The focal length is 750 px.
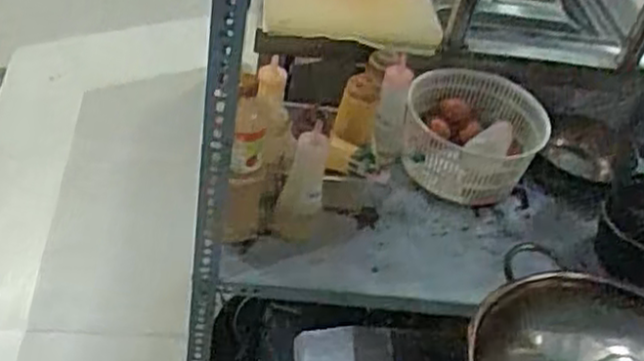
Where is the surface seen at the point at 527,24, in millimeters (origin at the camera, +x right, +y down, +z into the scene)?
(361, -275, 1344)

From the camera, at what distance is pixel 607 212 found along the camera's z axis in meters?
1.207

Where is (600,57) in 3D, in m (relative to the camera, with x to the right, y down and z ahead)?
(0.478, -0.213, 1.322)

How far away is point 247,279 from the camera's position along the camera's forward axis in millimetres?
1098

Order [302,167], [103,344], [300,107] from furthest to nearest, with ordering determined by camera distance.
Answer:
[103,344] → [300,107] → [302,167]

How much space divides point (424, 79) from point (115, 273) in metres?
0.906

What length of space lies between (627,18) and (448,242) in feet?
1.606

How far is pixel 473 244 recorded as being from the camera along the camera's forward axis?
1184 mm

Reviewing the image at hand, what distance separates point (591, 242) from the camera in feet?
3.936

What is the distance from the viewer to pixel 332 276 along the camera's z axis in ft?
3.520

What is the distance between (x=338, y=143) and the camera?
3.574ft

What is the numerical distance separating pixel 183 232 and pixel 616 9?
1047 millimetres

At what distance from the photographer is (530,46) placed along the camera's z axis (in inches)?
51.33

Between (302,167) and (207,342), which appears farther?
(207,342)

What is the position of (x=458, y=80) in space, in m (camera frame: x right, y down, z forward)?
(0.221, -0.163, 1.233)

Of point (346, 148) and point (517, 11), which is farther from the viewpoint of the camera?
point (517, 11)

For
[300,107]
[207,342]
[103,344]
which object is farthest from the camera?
[103,344]

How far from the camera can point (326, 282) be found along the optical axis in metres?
1.069

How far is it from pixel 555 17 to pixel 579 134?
221 mm

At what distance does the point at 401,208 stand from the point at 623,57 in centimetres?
49.8

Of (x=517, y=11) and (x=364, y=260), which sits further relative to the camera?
(x=517, y=11)

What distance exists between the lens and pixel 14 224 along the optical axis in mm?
1809

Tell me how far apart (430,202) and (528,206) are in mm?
174
